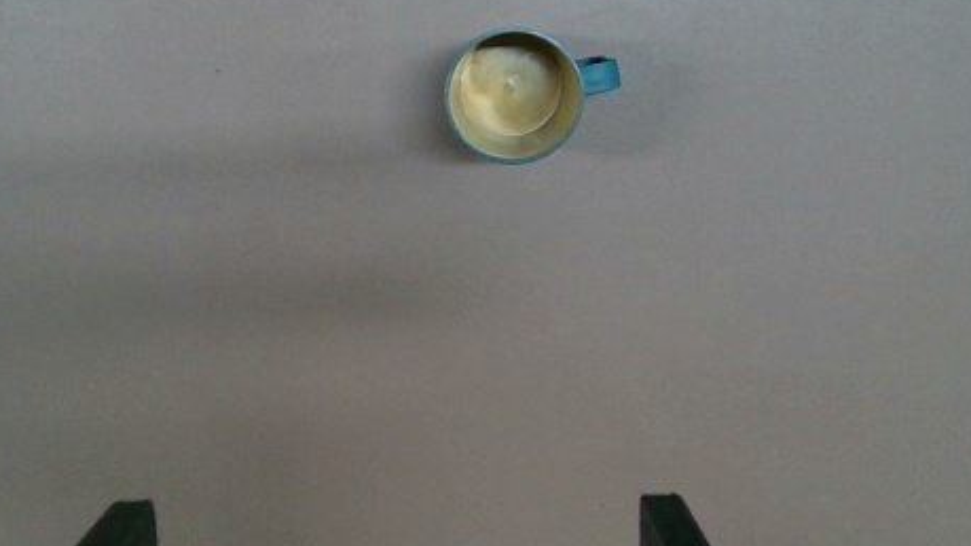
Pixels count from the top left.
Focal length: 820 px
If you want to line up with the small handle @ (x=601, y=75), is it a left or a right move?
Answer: right
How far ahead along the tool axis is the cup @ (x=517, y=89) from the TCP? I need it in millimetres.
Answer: 432 mm
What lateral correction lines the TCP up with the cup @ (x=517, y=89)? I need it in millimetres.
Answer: right 57 mm
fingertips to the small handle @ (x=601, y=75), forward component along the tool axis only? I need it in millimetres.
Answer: 405 mm
